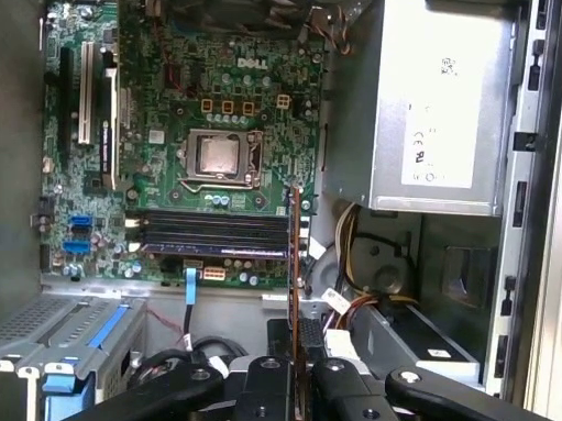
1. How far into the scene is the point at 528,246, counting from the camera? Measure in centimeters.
around 26.0 cm
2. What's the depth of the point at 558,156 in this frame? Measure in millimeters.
around 251 mm
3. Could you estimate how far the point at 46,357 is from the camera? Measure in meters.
around 0.269 m
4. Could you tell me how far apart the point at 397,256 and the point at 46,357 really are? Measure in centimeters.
around 30.7 cm
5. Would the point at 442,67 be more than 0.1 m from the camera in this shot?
yes
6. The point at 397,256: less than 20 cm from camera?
no
